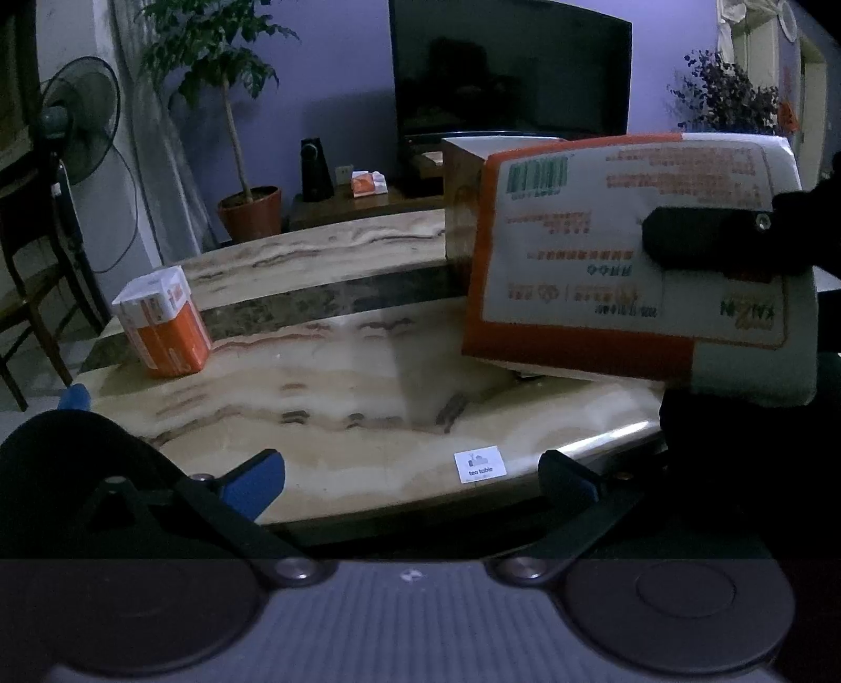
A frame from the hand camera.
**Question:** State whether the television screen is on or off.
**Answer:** The television screen looks dark and appears to be off.

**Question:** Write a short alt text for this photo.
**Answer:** Orange and white packages at a marble-patterned table in a living room.

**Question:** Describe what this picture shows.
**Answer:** A gripper's-eye view of a living room shows an orange and white package held over a marble-patterned table, with another such pack on the table and a TV, a fan and plants behind.

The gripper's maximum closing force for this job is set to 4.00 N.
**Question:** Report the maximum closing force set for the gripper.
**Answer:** 4.00 N

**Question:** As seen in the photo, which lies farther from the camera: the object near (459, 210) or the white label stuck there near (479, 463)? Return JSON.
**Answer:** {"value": "object near (459, 210)"}

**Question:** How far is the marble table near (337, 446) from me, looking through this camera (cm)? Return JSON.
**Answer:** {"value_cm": 37.0}

